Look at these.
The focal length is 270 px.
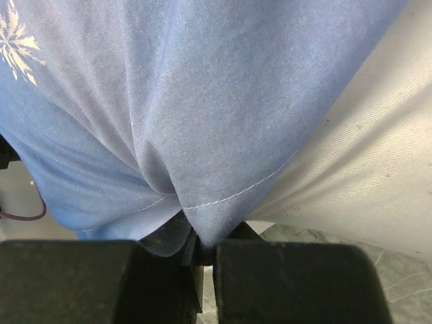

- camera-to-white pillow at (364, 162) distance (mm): 113
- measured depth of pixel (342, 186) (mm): 120
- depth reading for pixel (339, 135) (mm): 107
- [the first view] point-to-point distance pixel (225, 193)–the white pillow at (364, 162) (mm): 62
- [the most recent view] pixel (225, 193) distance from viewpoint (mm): 100
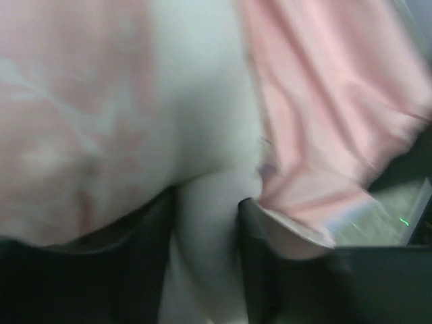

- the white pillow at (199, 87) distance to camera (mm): 122
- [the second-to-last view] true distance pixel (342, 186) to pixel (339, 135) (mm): 26
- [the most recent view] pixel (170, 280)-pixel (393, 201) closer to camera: pixel (170, 280)
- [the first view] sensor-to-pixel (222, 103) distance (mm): 94
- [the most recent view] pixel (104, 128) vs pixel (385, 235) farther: pixel (385, 235)
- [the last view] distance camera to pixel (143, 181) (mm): 114
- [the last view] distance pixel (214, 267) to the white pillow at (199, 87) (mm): 83
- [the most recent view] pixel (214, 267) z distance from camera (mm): 121
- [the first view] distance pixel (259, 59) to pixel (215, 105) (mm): 22
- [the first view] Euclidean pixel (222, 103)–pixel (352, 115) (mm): 52
